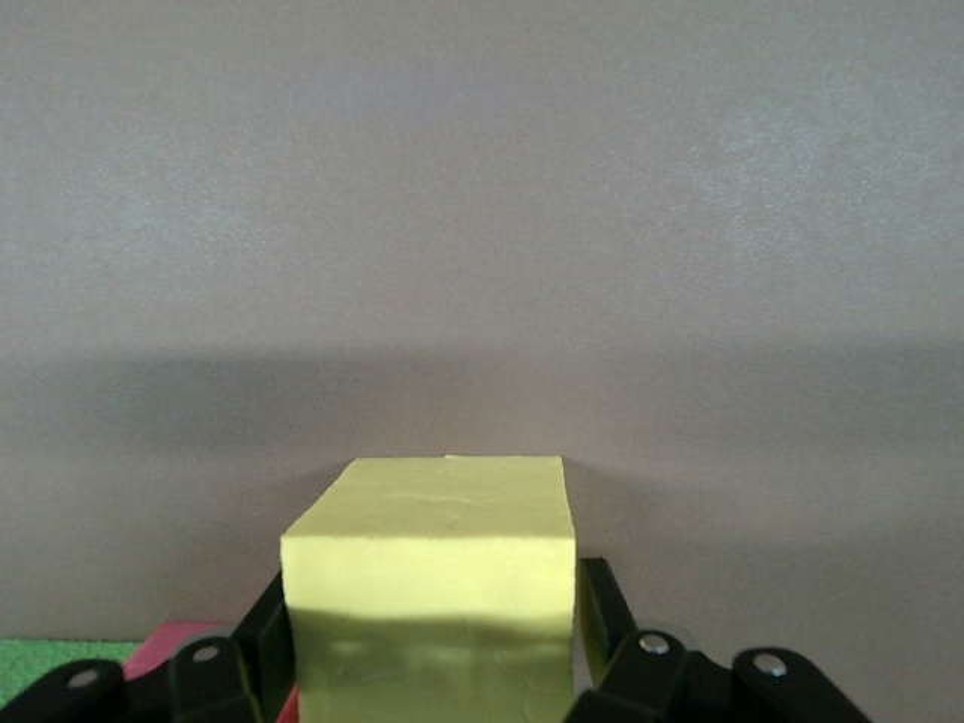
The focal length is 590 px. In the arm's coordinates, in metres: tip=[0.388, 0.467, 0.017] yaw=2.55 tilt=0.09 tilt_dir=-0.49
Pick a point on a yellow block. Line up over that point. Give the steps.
Yellow block: pixel (436, 580)
Going straight down, the gripper lands at: (446, 576)
Offset right in the picture: about 0.004 m
Offset up in the picture: about 0.019 m
Picture right, in the arm's axes = (cos(yaw), sin(yaw)) = (cos(2.55), sin(2.55)) = (-0.830, 0.558)
Picture up, in the arm's axes = (-sin(yaw), cos(yaw)) = (-0.558, -0.830)
Move = offset right * picture right + offset up * picture up = 0.004 * (-0.830, 0.558) + 0.019 * (-0.558, -0.830) = (-0.014, -0.014) m
New position = tip + move = (0.388, 0.467) + (-0.014, -0.014) = (0.374, 0.453) m
Distance to move = sqrt((-0.014)^2 + (-0.014)^2) = 0.01980 m
Already lined up (within 0.02 m)? 0.01980 < 0.02, so yes
